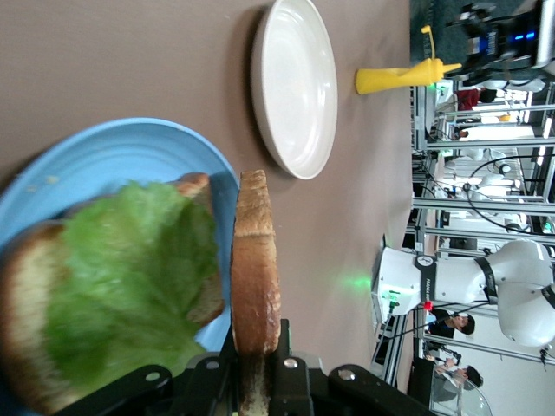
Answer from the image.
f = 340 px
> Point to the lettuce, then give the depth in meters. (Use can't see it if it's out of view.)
(130,278), 0.180m
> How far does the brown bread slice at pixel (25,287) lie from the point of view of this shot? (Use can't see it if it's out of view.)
Roughly 0.152m.
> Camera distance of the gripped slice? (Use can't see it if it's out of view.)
Roughly 0.126m.
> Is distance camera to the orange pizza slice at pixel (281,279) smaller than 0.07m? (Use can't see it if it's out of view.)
can't see it
